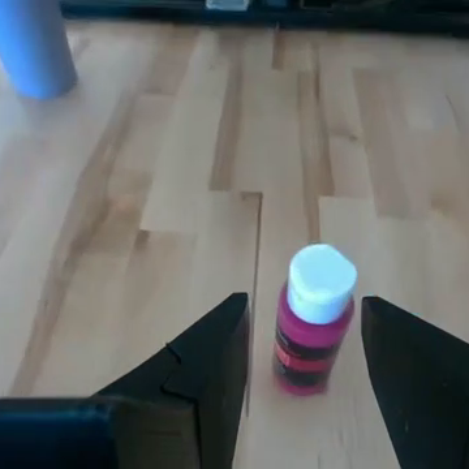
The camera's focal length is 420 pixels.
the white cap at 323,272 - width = 0.025 m.
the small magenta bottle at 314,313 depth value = 0.171 m.
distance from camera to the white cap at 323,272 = 0.167 m.
